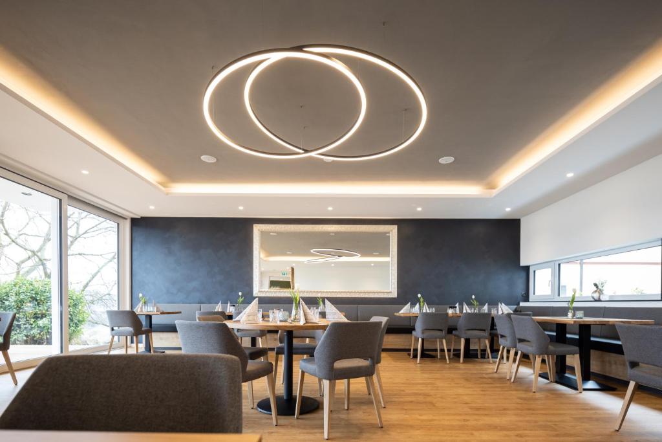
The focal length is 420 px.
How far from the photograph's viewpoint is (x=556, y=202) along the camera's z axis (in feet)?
24.2

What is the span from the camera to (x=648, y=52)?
3242 mm

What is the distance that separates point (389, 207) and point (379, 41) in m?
4.93

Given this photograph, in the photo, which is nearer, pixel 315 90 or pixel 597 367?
pixel 315 90

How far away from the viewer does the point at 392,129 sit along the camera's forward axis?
4.90 metres

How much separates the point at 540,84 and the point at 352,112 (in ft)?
5.80

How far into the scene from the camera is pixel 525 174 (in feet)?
19.0

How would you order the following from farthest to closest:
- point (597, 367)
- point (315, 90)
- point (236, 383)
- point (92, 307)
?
point (92, 307)
point (597, 367)
point (315, 90)
point (236, 383)

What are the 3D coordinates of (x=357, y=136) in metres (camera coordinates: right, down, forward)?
(0.32, -1.02, 5.11)

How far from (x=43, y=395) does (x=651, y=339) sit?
363cm

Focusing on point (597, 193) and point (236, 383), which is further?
point (597, 193)

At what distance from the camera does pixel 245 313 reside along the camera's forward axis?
401 cm

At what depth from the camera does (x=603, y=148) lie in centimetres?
465

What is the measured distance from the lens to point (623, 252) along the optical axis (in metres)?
6.02

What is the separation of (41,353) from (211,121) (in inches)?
196

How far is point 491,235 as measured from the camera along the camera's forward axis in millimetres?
8953

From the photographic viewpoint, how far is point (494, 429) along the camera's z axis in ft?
10.9

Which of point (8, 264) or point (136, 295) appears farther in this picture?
point (136, 295)

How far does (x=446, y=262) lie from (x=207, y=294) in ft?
16.7

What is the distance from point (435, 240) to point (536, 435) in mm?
5969

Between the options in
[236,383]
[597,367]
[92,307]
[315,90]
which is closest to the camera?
[236,383]

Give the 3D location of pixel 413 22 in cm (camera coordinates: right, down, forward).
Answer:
(58, -139, 296)

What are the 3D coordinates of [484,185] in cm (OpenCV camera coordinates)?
(263, -61, 723)
